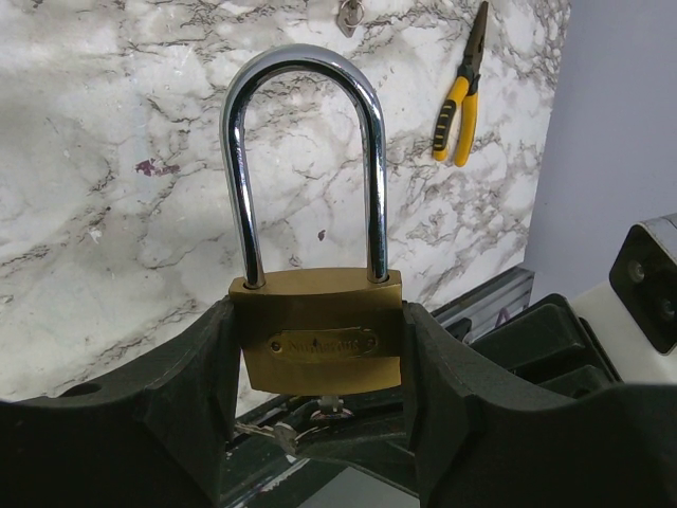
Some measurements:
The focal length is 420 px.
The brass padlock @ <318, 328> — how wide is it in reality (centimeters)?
Around 4.7 centimeters across.
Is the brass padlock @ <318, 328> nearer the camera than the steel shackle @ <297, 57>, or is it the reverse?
It's the steel shackle.
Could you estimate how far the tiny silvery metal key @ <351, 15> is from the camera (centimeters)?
It's 30.7 centimeters away.
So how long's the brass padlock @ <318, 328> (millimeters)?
About 114 millimeters, I think.
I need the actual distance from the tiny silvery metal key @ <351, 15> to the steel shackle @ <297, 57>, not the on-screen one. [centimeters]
Somewhere around 23.6 centimeters.
